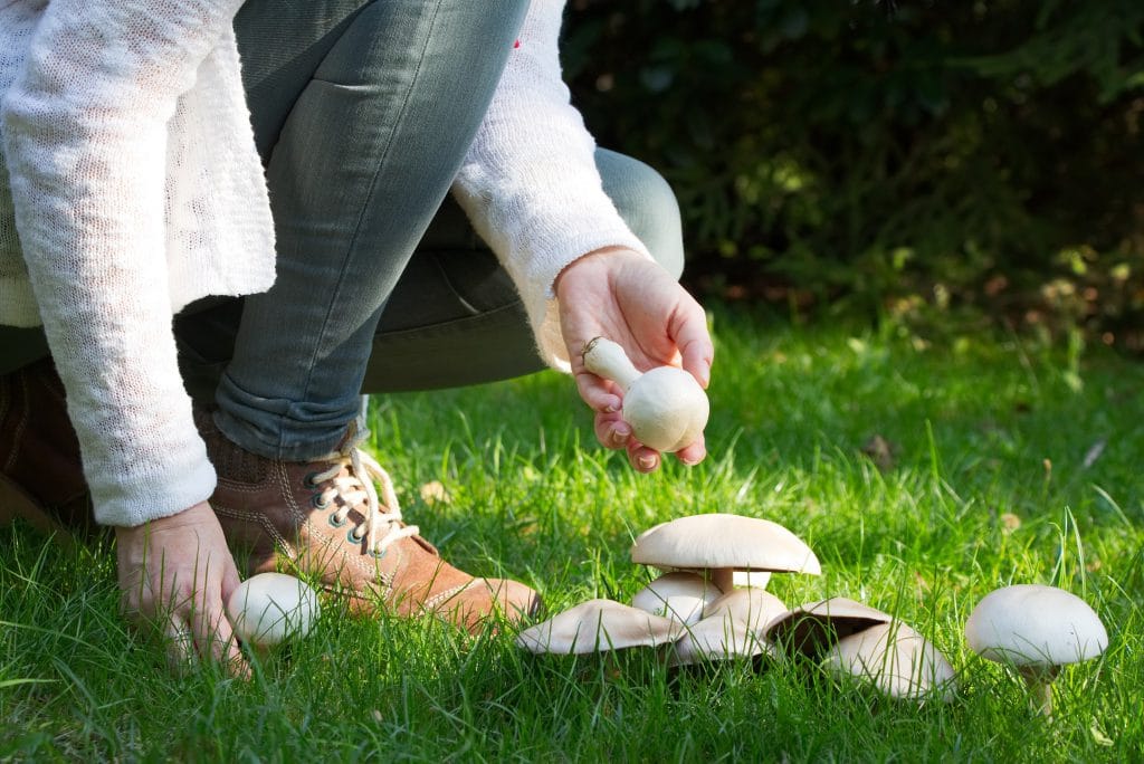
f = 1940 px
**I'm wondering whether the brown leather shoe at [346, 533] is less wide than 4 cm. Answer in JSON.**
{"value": false}

